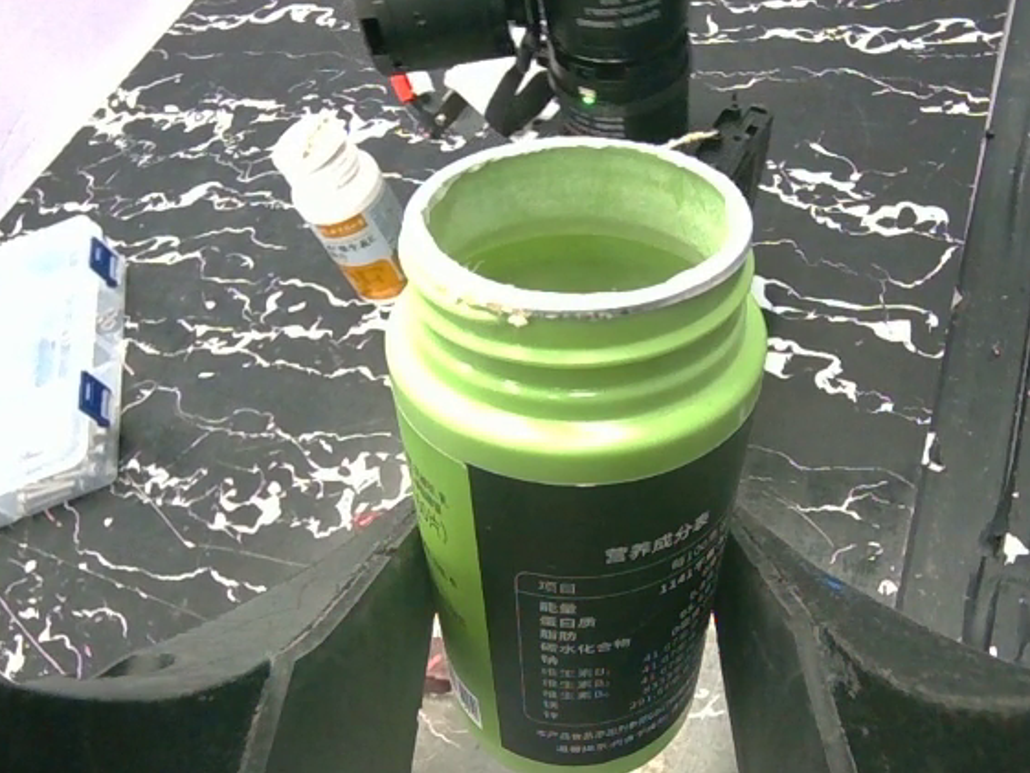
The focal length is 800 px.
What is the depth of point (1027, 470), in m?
0.353
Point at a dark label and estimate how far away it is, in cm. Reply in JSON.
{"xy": [597, 553], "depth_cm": 9.7}
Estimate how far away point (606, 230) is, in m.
0.111
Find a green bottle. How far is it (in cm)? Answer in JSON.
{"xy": [575, 347], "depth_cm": 8.1}
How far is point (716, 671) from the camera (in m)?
0.337
